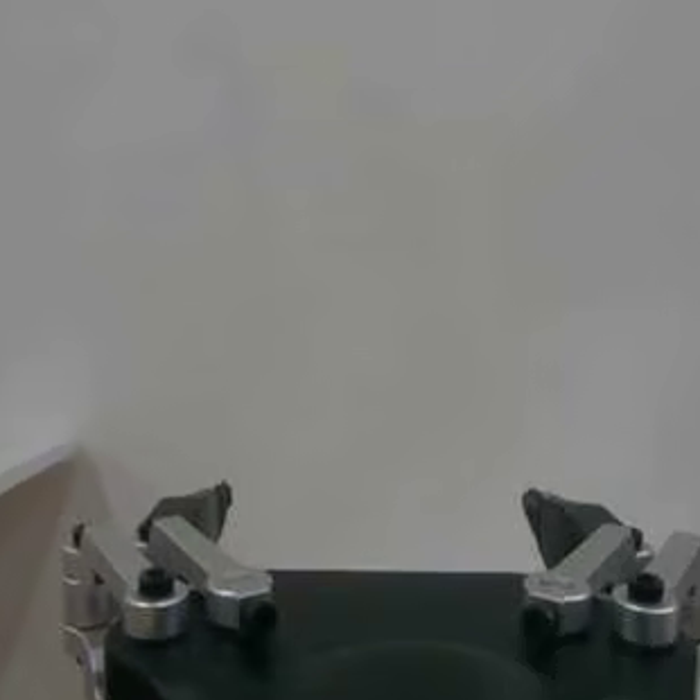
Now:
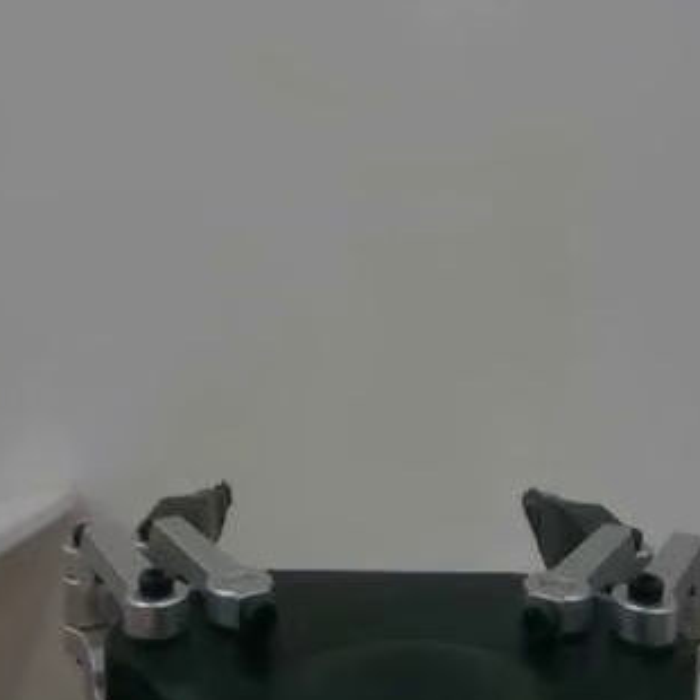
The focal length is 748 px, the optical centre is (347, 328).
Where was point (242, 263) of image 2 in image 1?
[241, 209]
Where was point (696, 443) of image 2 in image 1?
[693, 395]
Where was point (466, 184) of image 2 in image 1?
[468, 130]
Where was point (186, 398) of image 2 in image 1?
[184, 345]
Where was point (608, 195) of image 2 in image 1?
[612, 143]
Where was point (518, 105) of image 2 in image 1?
[523, 49]
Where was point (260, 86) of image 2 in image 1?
[261, 28]
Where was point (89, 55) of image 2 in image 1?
out of view
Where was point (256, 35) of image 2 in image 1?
out of view
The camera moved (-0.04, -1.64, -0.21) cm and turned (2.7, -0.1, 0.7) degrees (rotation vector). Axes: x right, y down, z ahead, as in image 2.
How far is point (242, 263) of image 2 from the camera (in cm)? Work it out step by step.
Same point in image 1: (241, 209)
Lens distortion: small
With the camera's turn undone = (241, 209) rotated by (-2.7, 0.1, -0.7) degrees = (242, 246)
Parallax in y = 246 - 263 = -17 px
Pixels from centre = 246 - 328 = -82 px
Depth = (focal length * move down - pixels from centre * move ahead) / parallax = (748 * (-1.64) - (-82) * (-0.21)) / (-17) = (-1226.72 - 17.22) / (-17) = -1243.94 / (-17) = 73.2 cm
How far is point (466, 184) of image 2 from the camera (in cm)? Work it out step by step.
Same point in image 1: (468, 130)
Lens distortion: small
With the camera's turn undone = (468, 130) rotated by (-2.7, 0.1, -0.7) degrees = (466, 166)
Parallax in y = 166 - 184 = -18 px
Pixels from centre = 166 - 328 = -162 px
Depth = (focal length * move down - pixels from centre * move ahead) / parallax = (748 * (-1.64) - (-162) * (-0.21)) / (-18) = (-1226.72 - 34.02) / (-18) = -1260.74 / (-18) = 70.0 cm
